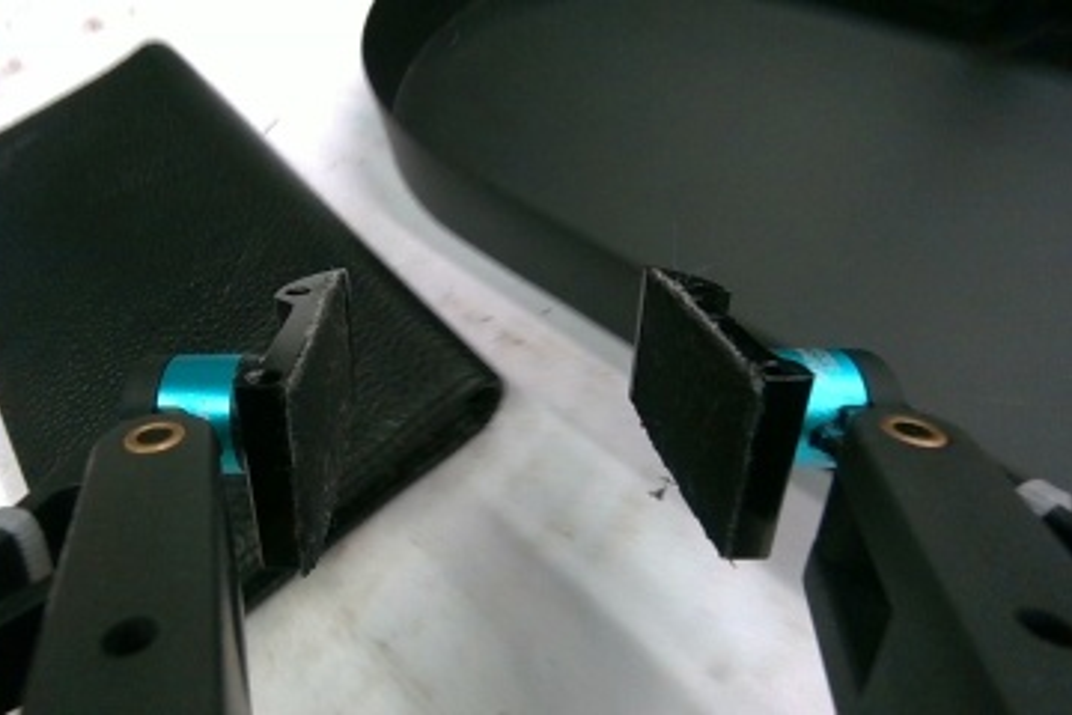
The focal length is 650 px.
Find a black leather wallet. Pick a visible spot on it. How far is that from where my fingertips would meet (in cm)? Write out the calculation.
Where the fingertips would meet: pixel (494, 394), depth ~ 11.2 cm
Black leather wallet: pixel (126, 218), depth ~ 18.2 cm
Forward = object depth - fingertip depth = 18.2 - 11.2 = 7.0 cm
Right of the fingertips ~ -9.8 cm
Down from the fingertips ~ -4.5 cm
Straight-line distance = sqrt(forward**2 + right**2 + down**2) = sqrt(7.0**2 + (-9.8)**2 + (-4.5)**2) = 12.9 cm
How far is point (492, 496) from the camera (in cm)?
13.6
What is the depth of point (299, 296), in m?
0.10
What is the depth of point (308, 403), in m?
0.08
